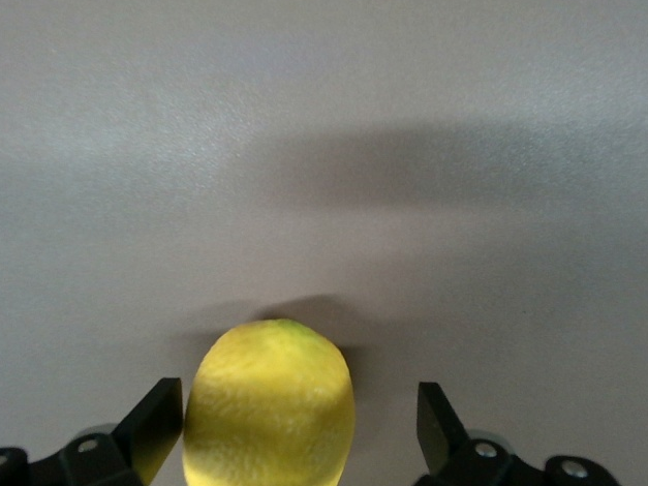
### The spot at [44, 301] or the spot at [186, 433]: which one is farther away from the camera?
the spot at [44, 301]

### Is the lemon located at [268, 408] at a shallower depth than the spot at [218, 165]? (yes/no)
yes

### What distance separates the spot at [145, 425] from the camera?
11.9 centimeters

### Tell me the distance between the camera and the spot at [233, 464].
11.9 centimeters

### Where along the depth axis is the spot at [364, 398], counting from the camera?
18.2 centimeters

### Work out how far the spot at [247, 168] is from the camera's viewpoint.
16.1 centimeters

